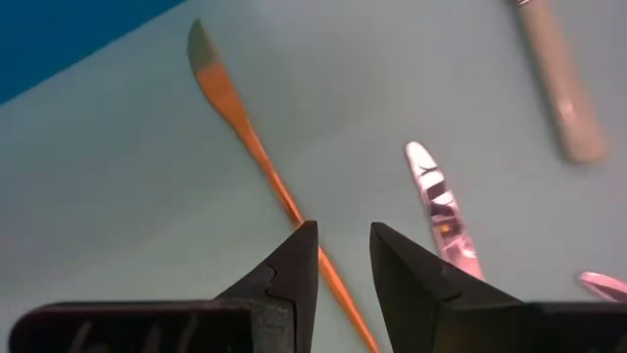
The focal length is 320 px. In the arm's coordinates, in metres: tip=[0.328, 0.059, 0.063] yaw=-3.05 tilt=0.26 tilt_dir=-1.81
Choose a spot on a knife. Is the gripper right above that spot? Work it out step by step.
Knife: at (603, 284)
Spot straight below the gripper: (325, 203)
Gap right in the picture ≈ 0.171 m
Gap up in the picture ≈ -0.054 m
Picture right, in the arm's axes = (cos(yaw), sin(yaw)) = (cos(-3.05), sin(-3.05)) = (-0.996, -0.091)
Picture up, in the arm's axes = (-sin(yaw), cos(yaw)) = (0.091, -0.996)
Move = gap right · picture right + gap up · picture up = 0.171 · (-0.996, -0.091) + (-0.054) · (0.091, -0.996) = (-0.175, 0.038) m
Goal = tip + move = (0.328, 0.059) + (-0.175, 0.038) = (0.153, 0.097) m
Length of the move = √((-0.175)² + 0.038²) = 0.179 m
Lined up (within 0.02 m)? 0.179 ≥ 0.02, so no
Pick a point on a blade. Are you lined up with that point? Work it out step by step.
Blade: at (454, 240)
Spot straight below the gripper: (325, 203)
Gap right in the picture ≈ 0.074 m
Gap up in the picture ≈ -0.023 m
Picture right, in the arm's axes = (cos(yaw), sin(yaw)) = (cos(-3.05), sin(-3.05)) = (-0.996, -0.091)
Picture up, in the arm's axes = (-sin(yaw), cos(yaw)) = (0.091, -0.996)
Move = gap right · picture right + gap up · picture up = 0.074 · (-0.996, -0.091) + (-0.023) · (0.091, -0.996) = (-0.076, 0.016) m
Goal = tip + move = (0.328, 0.059) + (-0.076, 0.016) = (0.252, 0.075) m
Length of the move = √((-0.076)² + 0.016²) = 0.078 m
Lined up (within 0.02 m)? 0.078 ≥ 0.02, so no
